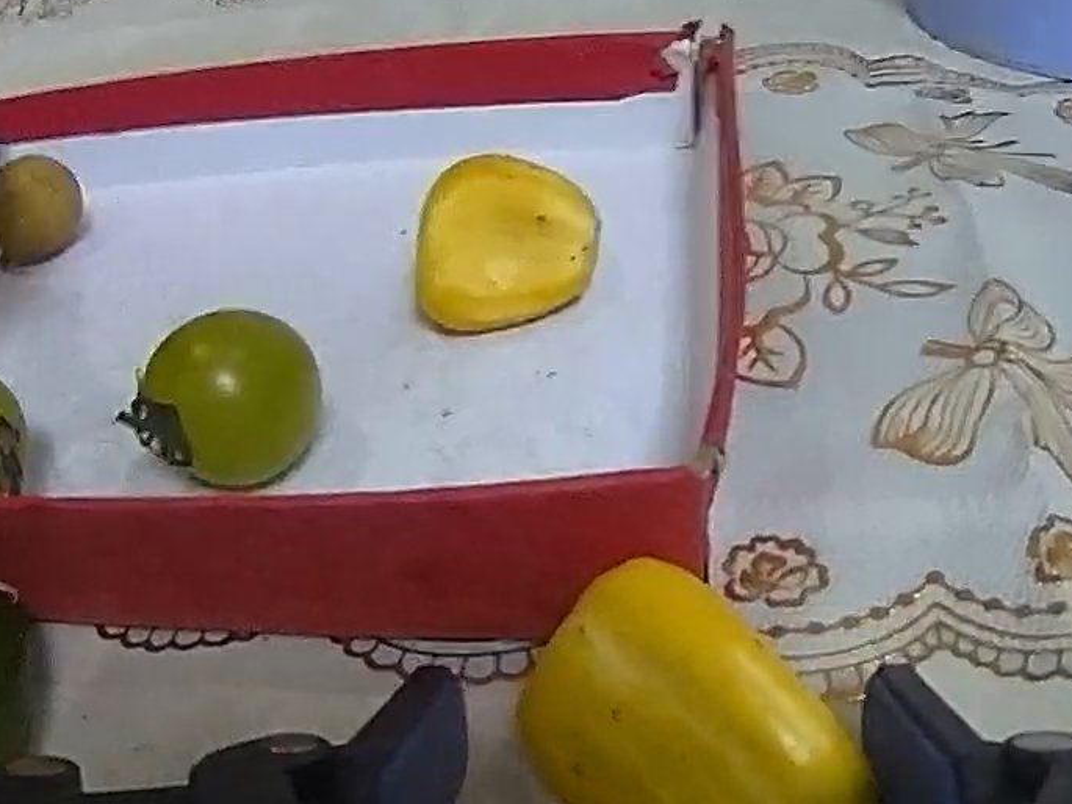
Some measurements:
If the yellow wedge were pushed sideways until it fit snugly against the small brownish-yellow round fruit at pixel (33, 208), which way would it travel in the photo, left or right?
left

Suppose the small brownish-yellow round fruit at pixel (33, 208) gets bumped rightward in the photo. Does that move it toward the centre?
yes

